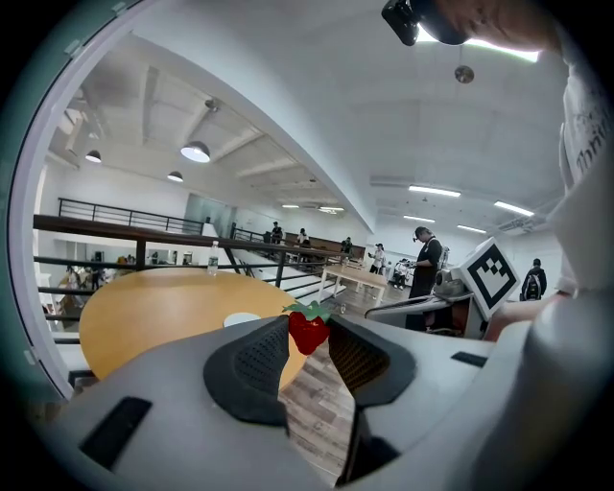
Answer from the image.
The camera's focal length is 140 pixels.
Q1. From the camera, how far is the spot at pixel (388, 126)?
A1. 2.17 m

Q2. How far does the strawberry @ (308, 333) lie from the point of view of this shot?
A2. 0.09 m

Q3. Figure out the depth difference between the spot at pixel (337, 191) and the closer spot at pixel (278, 338)
A3. 2.63 m

